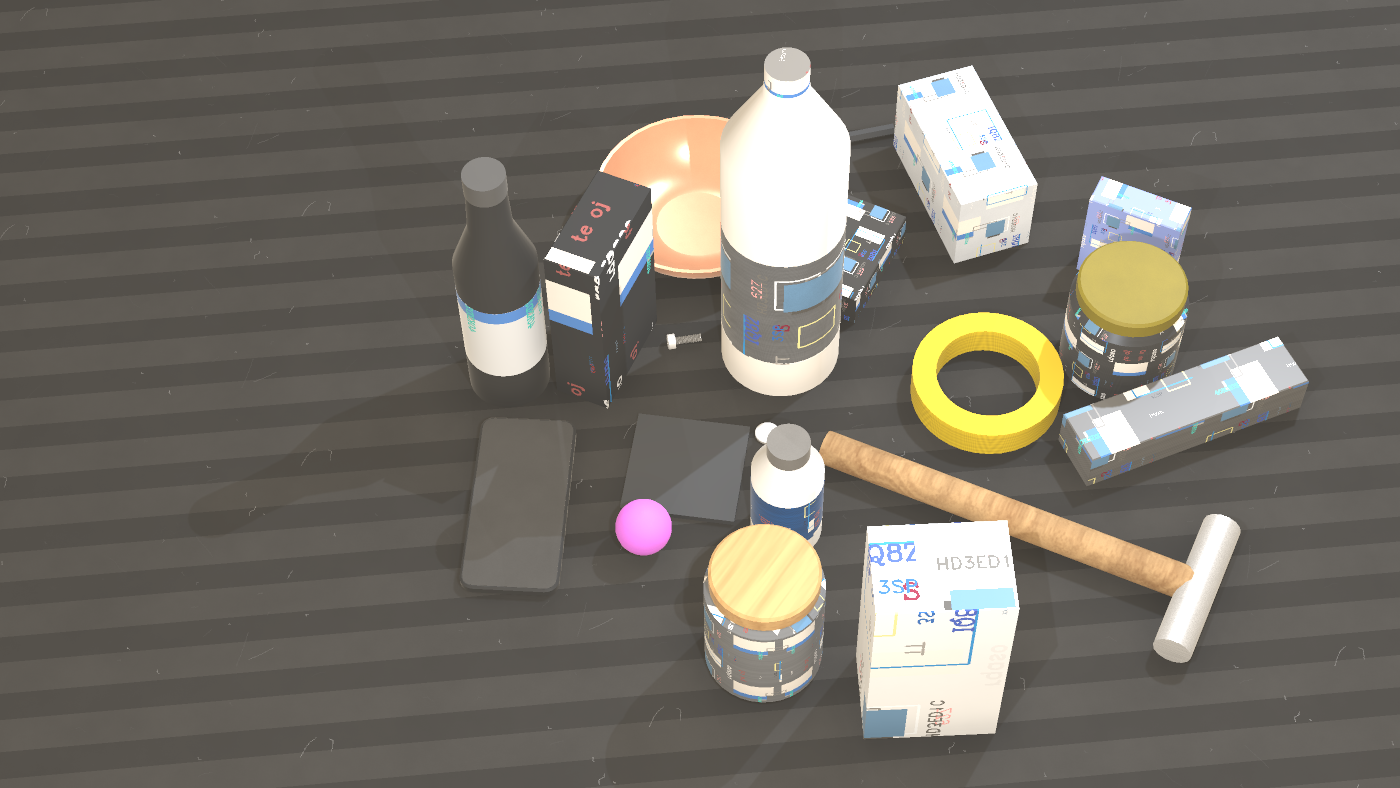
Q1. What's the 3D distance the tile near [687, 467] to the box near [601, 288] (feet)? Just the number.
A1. 0.5

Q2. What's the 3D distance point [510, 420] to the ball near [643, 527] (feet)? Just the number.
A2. 0.5

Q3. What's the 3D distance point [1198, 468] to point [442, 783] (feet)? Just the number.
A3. 1.9

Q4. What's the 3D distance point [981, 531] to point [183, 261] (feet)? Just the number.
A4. 2.3

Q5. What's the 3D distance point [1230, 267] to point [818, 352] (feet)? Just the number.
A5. 1.1

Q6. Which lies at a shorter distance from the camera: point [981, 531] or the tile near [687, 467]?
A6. point [981, 531]

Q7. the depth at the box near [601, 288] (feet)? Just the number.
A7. 5.4

